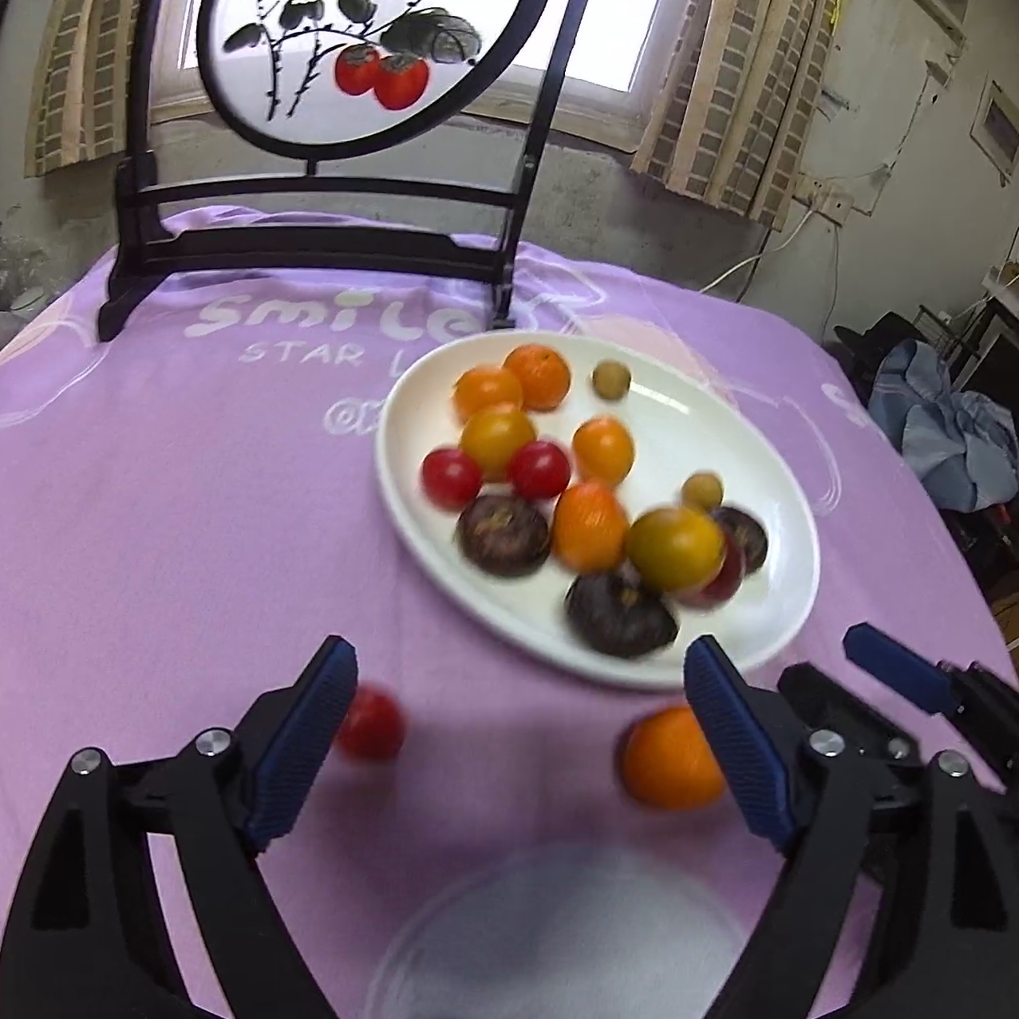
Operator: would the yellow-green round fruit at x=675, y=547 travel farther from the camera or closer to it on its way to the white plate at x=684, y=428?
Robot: Farther.
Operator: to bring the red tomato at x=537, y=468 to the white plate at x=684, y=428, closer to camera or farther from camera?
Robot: Farther.
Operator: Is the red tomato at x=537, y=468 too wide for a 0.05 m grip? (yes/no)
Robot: No.
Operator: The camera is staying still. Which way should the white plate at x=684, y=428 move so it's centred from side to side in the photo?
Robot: Left.
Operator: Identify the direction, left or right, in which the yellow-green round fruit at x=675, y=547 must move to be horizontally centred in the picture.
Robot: Left.
